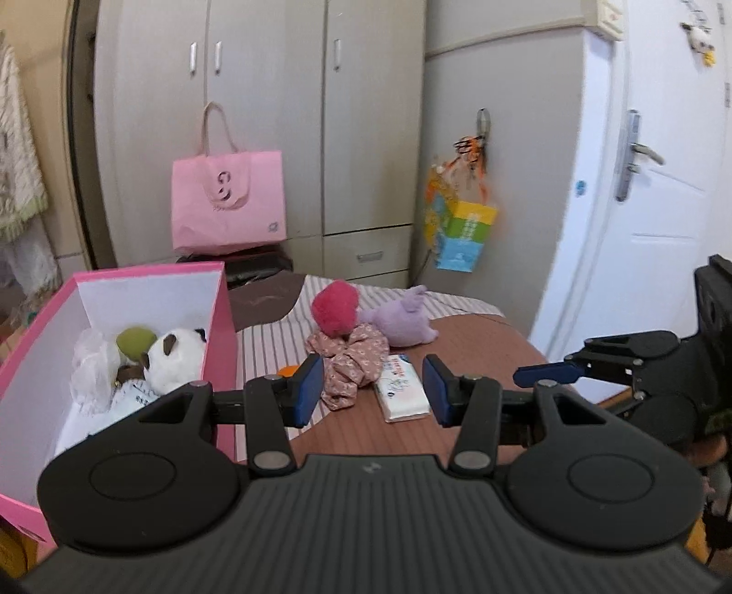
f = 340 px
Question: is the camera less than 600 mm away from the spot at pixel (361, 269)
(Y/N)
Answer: N

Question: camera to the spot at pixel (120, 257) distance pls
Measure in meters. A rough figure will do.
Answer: roughly 0.86 m

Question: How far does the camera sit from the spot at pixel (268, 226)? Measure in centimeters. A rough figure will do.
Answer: roughly 88 cm

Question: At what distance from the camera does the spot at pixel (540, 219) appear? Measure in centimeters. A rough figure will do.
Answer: roughly 68 cm

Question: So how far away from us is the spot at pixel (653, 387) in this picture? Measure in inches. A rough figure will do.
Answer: roughly 6 in

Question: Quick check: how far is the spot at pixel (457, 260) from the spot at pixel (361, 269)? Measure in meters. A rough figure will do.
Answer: roughly 0.48 m

